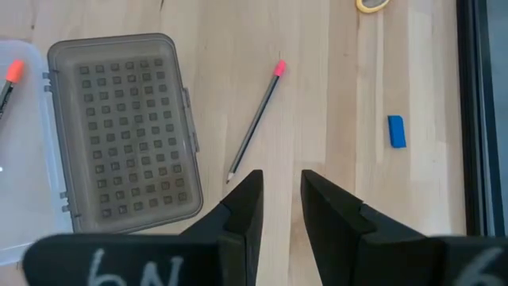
After a horizontal mirror of the image, is the lid at x=125, y=126 found to the right or left of the dark pencil at x=281, y=66?
(1) left
(2) right

2

Moving from the lid at x=125, y=126 to the dark pencil at x=281, y=66, does the horizontal pixel coordinate increase?
(1) no
(2) yes

2

Measuring distance in pixels from the image's bottom edge, which of the dark pencil at x=281, y=66 or the lid at x=125, y=126 is closer?
(1) the dark pencil
(2) the lid

2

